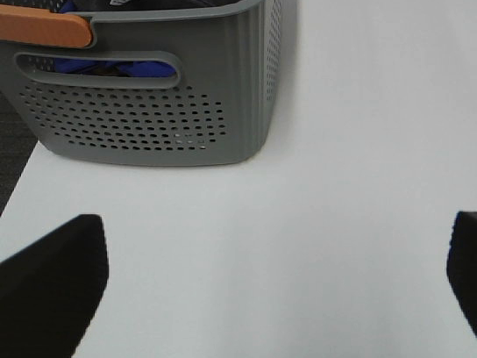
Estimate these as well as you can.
How far should you strafe to line up with the grey basket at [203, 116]? Give it in centimeters. No need to be exact. Format: JSON Positive means left. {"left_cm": 6}
What's the distance from my viewpoint to the grey basket? Give it in centimeters. No need to be exact. Format: JSON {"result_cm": 37}
